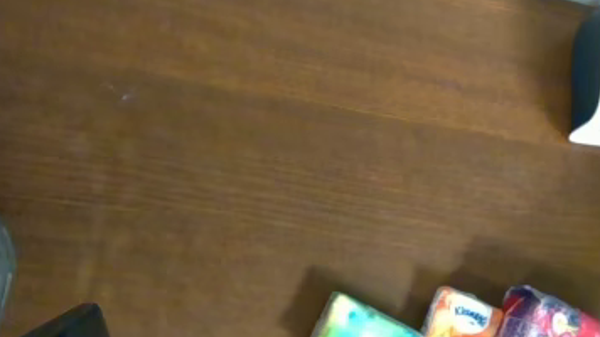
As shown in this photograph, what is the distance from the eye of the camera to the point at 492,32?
0.481 metres

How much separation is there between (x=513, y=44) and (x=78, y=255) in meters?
0.398

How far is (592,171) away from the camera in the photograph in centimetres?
47.3

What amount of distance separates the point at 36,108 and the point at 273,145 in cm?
17.2

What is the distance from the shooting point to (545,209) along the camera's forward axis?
0.462 m

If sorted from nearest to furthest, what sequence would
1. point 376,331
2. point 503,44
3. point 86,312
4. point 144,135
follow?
1. point 86,312
2. point 376,331
3. point 144,135
4. point 503,44

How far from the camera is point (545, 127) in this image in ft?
1.554

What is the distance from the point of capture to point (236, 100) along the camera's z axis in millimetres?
445

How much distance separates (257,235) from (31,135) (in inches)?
6.93

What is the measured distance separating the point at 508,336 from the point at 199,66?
1.041 feet

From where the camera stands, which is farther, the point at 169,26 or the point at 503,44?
the point at 503,44

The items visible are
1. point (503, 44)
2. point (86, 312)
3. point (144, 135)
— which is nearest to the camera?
point (86, 312)

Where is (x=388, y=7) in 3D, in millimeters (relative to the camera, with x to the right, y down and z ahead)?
(78, -142, 472)

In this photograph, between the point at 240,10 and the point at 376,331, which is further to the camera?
the point at 240,10

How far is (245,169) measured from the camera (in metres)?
0.437

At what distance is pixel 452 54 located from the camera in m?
0.473

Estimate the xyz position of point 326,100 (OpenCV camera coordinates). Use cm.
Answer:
(2.3, -5.7, 45.3)

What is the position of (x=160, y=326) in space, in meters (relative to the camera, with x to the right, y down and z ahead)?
(-0.096, 0.111, 0.415)

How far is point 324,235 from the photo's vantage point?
0.437 meters

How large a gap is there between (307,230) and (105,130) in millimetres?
168

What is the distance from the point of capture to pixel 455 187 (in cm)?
45.5

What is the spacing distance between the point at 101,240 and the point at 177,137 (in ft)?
0.296

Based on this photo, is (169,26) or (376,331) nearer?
(376,331)
